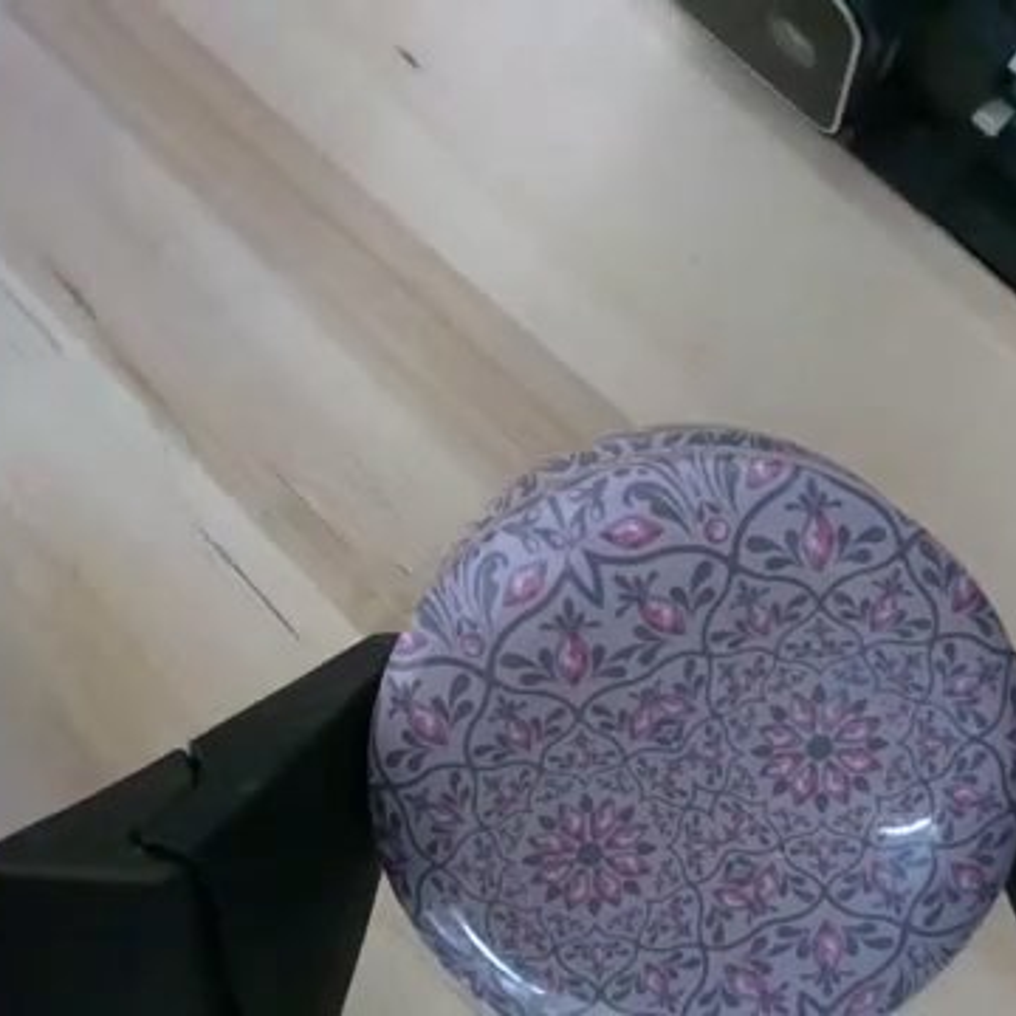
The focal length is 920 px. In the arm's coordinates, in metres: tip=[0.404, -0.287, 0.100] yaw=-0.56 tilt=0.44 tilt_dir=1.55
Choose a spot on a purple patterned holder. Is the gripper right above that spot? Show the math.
Purple patterned holder: at (701, 723)
Going straight down, the gripper lands at: (685, 677)
Offset right in the picture: about 0.006 m
Offset up in the picture: about 0.000 m
Picture right, in the arm's axes = (cos(yaw), sin(yaw)) = (cos(-0.56), sin(-0.56)) = (0.847, -0.531)
Picture up, in the arm's axes = (-sin(yaw), cos(yaw)) = (0.531, 0.847)
Move = offset right * picture right + offset up * picture up = 0.006 * (0.847, -0.531) + 0.000 * (0.531, 0.847) = (0.005, -0.003) m
Target = tip + move = (0.404, -0.287) + (0.005, -0.003) = (0.409, -0.290) m
Distance to move = sqrt(0.005^2 + (-0.003)^2) = 0.006 m
Lined up (within 0.02 m)? 0.006 < 0.02, so yes
